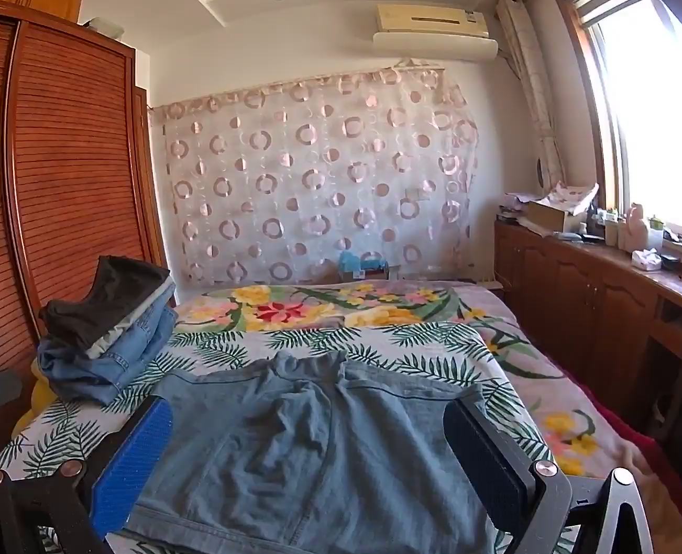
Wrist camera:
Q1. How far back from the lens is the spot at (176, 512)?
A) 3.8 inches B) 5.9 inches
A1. B

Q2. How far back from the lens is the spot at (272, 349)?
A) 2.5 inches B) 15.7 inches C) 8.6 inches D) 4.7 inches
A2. B

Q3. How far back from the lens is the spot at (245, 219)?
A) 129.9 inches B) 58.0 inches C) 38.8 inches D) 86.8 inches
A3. D

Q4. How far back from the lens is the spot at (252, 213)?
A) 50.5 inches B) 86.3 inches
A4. B

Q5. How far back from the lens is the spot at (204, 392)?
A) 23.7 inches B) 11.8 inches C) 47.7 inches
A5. B

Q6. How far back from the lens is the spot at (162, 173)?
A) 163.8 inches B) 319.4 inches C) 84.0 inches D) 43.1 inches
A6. C

